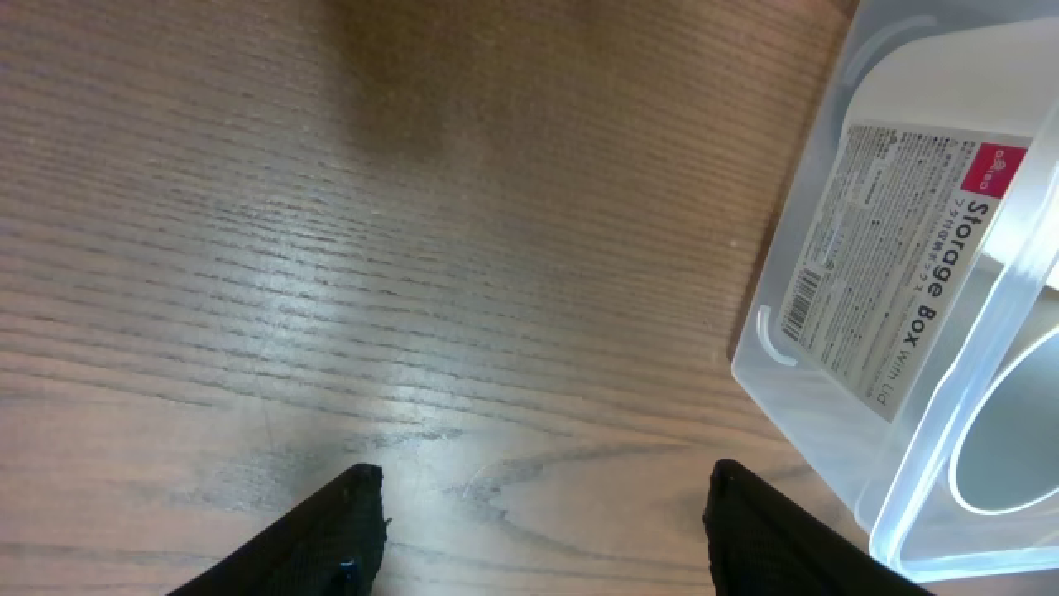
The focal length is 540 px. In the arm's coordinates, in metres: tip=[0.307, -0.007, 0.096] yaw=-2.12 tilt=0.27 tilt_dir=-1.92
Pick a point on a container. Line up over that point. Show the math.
Container: at (943, 90)
Spot straight below the gripper: (457, 279)
Gap right in the picture ≈ 0.128 m
Gap up in the picture ≈ 0.065 m
Picture right, in the arm's axes = (cos(yaw), sin(yaw)) = (cos(-2.12), sin(-2.12)) = (-0.522, -0.853)
Picture up, in the arm's axes = (-sin(yaw), cos(yaw)) = (0.853, -0.522)
Move = gap right × picture right + gap up × picture up = 0.128 × (-0.522, -0.853) + 0.065 × (0.853, -0.522) = (-0.011, -0.143) m
Target = tip + move = (0.307, -0.007) + (-0.011, -0.143) = (0.296, -0.150) m
Length of the move = √((-0.011)² + (-0.143)²) = 0.143 m
Lined up already (within 0.02 m)? 0.143 ≥ 0.02, so no
